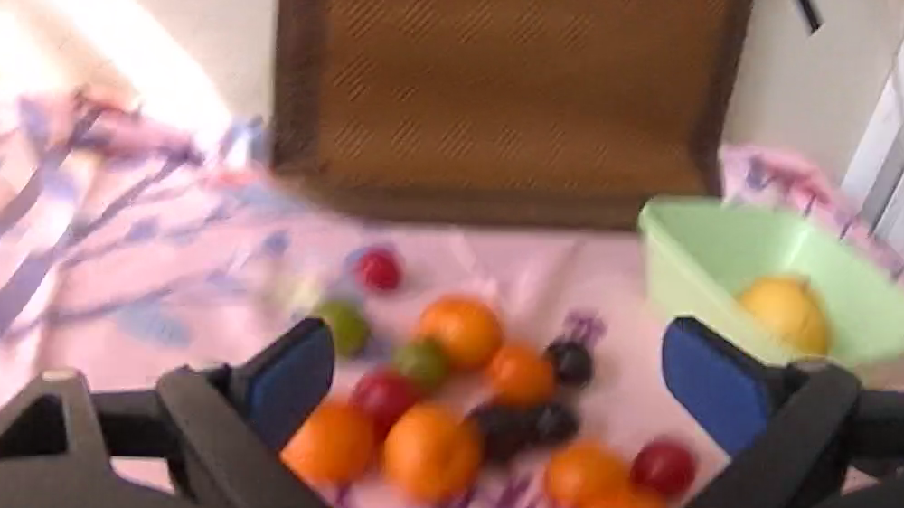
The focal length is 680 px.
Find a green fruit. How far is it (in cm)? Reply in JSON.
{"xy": [349, 328], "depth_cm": 29.6}
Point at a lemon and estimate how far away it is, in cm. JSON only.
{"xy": [786, 308], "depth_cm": 34.7}
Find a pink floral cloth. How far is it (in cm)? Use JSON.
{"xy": [123, 268], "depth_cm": 30.9}
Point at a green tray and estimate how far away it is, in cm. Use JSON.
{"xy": [881, 333], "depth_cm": 40.1}
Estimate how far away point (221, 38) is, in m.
0.445
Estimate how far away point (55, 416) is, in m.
0.077
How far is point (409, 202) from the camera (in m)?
0.457
